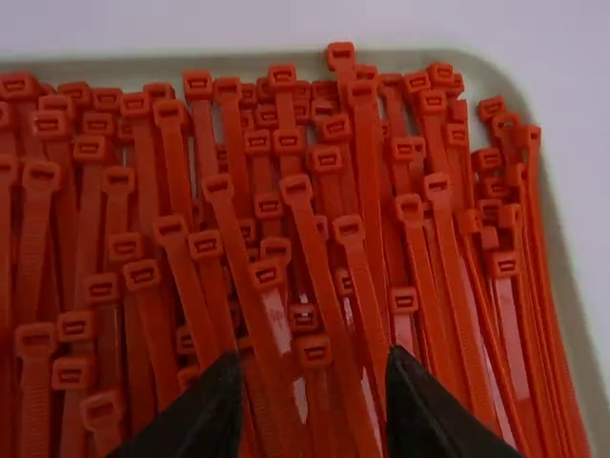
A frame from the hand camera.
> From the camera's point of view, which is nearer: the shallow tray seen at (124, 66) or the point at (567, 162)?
The shallow tray seen at (124, 66)
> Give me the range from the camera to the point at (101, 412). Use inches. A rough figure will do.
Approximately 4 in
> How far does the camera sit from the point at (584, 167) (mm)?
Approximately 154 mm
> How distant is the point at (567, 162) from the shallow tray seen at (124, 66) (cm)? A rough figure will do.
Approximately 17 cm
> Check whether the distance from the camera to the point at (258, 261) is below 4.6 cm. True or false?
False
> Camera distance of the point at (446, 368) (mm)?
Approximately 115 mm
